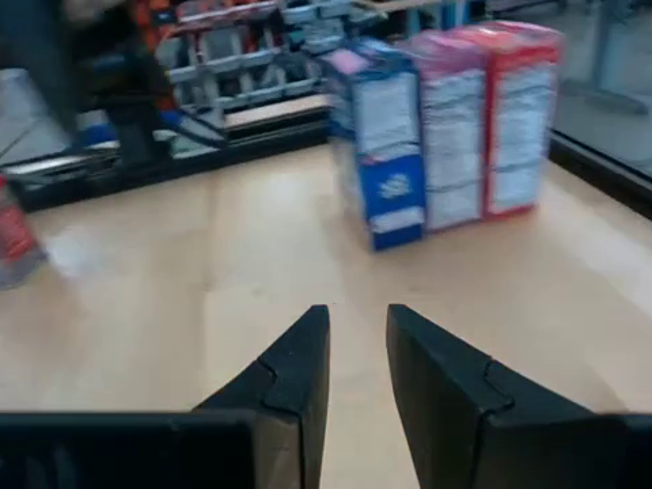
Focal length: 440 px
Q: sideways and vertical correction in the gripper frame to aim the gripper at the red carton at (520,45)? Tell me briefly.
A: Move 10.9 cm right and 7.7 cm up.
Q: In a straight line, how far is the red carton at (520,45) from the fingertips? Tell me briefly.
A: It's 22.6 cm.
